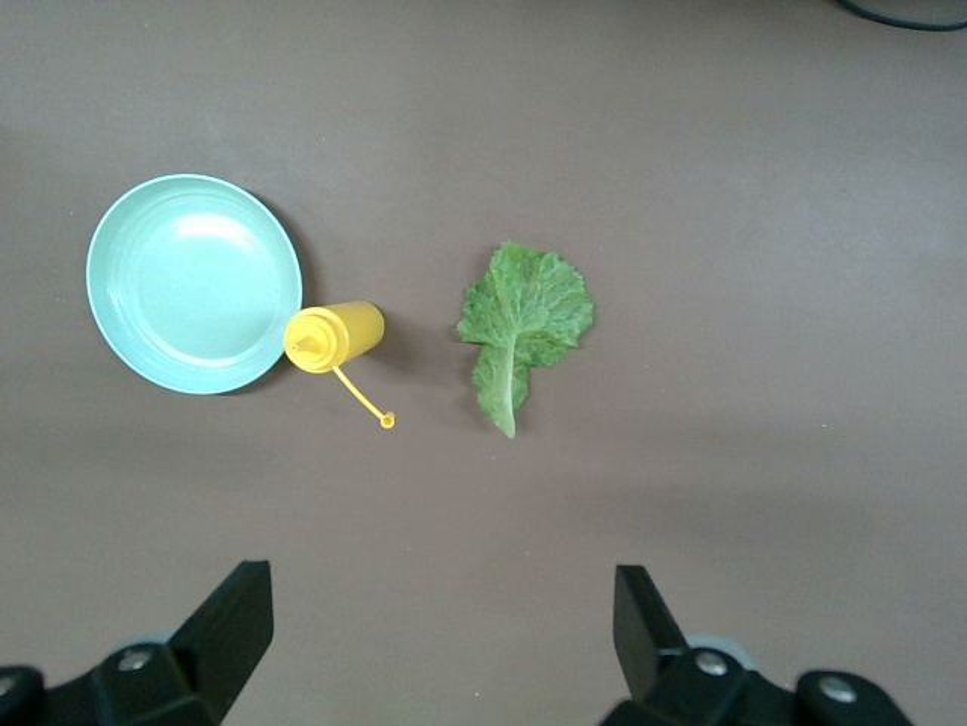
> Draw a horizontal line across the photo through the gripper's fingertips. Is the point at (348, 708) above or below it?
below
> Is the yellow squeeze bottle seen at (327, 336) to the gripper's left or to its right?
left
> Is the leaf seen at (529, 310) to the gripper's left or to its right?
right
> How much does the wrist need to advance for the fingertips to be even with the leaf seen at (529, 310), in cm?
37.6
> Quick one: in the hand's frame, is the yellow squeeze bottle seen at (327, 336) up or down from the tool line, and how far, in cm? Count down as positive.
-5.1
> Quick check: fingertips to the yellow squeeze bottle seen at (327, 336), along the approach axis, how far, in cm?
24.9
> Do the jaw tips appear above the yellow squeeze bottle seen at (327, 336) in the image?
no
